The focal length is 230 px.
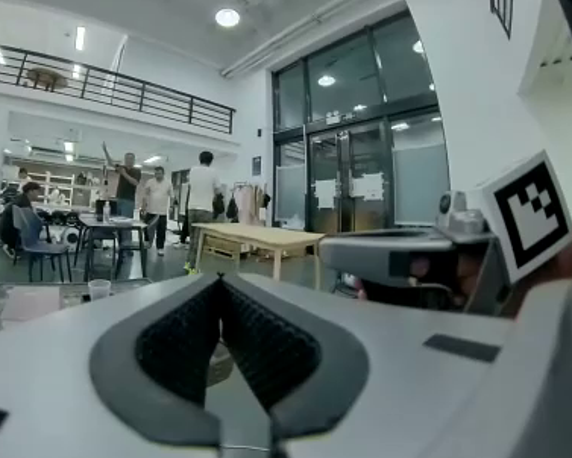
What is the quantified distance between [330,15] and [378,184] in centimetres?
338.1

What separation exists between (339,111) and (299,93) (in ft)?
3.784

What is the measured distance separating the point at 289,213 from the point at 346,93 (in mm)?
2722

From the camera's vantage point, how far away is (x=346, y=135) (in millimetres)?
4145

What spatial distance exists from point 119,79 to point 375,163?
539.0 cm

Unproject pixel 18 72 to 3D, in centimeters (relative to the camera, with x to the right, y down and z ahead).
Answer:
(-449.4, -248.7, 154.6)

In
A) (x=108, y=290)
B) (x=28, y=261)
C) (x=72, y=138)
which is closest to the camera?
(x=108, y=290)

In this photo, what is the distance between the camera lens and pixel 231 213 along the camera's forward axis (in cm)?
535.7

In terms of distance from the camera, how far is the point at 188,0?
311.0 centimetres

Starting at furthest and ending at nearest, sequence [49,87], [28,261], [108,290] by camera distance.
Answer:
[49,87]
[28,261]
[108,290]

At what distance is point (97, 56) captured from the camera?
3.781m

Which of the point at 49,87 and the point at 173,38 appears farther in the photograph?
the point at 173,38

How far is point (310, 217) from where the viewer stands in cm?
476.9

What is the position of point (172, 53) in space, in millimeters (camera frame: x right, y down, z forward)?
(-2561, -4216, 3986)

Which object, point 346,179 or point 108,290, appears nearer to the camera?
point 108,290

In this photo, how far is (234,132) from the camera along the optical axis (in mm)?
5471

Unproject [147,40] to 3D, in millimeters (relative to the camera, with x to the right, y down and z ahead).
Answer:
(-2816, -4084, 3239)

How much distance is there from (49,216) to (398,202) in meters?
5.988

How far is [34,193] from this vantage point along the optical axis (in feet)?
6.105

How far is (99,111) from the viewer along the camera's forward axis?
9.033ft

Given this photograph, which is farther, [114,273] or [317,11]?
[317,11]

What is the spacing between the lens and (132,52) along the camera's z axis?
3.298 m

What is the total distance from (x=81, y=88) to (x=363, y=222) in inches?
230.46
